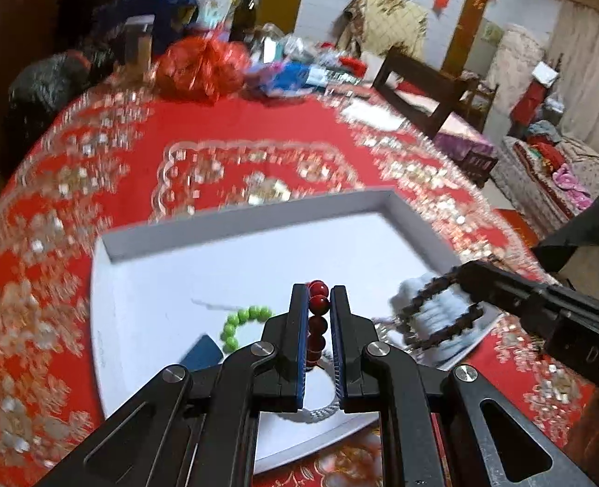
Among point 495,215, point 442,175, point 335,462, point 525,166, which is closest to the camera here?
point 335,462

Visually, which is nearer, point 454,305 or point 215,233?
point 454,305

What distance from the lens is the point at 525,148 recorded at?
198.5cm

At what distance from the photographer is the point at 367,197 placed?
33.9 centimetres

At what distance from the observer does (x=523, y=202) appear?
201.9 cm

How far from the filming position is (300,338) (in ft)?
0.291

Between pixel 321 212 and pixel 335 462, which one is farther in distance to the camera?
pixel 321 212

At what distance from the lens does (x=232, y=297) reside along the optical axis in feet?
0.785

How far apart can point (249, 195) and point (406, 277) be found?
0.203 meters

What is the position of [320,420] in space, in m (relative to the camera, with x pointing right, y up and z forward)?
(0.013, -0.128, 0.179)

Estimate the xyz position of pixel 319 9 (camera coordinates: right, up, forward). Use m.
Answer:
(0.147, 2.131, 1.980)

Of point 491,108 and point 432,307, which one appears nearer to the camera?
point 432,307

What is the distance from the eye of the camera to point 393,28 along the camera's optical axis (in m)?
2.104

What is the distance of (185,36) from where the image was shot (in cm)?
59.2

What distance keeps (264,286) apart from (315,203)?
0.361 ft

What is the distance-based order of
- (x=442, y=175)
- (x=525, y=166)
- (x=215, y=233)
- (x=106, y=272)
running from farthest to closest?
(x=525, y=166) → (x=442, y=175) → (x=215, y=233) → (x=106, y=272)

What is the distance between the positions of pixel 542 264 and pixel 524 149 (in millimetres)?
1852

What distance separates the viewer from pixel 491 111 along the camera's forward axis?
2.626 meters

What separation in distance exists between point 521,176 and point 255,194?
2711mm

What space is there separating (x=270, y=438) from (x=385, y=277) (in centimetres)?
19.1

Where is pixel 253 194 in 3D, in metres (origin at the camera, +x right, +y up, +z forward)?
(-0.056, 0.058, 0.340)

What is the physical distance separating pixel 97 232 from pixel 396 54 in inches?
39.77

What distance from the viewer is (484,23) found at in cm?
210.9
